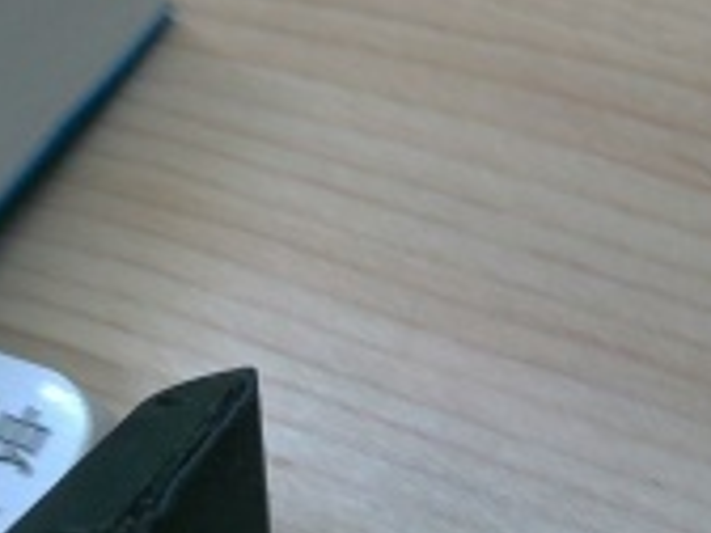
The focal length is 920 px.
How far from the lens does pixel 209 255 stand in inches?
5.51

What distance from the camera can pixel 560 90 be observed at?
0.14 m

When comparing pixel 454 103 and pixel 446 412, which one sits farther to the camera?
pixel 454 103

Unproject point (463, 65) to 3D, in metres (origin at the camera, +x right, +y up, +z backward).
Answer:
(0.018, 0.032, -0.151)

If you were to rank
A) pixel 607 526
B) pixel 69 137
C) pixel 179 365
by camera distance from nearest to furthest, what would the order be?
pixel 607 526 < pixel 179 365 < pixel 69 137

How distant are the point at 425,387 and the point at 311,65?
0.06 metres

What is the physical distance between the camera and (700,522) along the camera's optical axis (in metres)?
0.10

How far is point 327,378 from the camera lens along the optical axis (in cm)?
12.6

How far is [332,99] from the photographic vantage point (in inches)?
5.96

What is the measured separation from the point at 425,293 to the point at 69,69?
63 mm

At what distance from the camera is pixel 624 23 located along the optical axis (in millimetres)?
149

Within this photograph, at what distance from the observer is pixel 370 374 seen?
12.5cm

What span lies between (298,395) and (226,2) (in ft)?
0.25

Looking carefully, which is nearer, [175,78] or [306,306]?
[306,306]

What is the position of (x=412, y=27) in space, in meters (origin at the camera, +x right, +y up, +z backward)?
(0.010, 0.039, -0.157)

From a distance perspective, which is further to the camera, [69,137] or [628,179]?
[69,137]

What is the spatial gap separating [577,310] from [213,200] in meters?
0.06

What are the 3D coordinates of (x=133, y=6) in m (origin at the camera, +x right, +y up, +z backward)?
(-0.034, 0.040, -0.156)

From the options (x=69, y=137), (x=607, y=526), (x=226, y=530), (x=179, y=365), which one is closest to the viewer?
(x=226, y=530)

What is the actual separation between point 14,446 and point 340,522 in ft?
0.13

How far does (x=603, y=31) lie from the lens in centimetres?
15.0

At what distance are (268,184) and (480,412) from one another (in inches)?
1.96

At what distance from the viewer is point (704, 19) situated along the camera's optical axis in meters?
0.15
